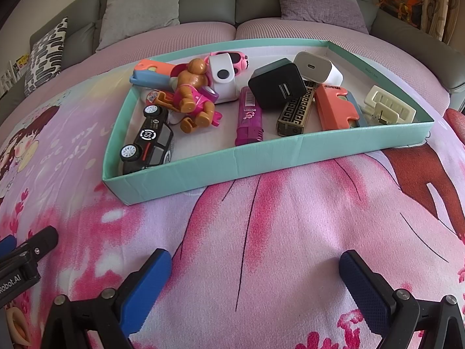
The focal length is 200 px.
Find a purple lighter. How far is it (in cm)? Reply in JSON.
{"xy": [250, 118], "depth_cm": 14.9}
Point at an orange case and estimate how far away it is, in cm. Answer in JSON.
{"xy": [336, 111], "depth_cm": 14.1}
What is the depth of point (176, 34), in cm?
43.6
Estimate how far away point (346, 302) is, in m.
0.09
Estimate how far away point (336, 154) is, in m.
0.14
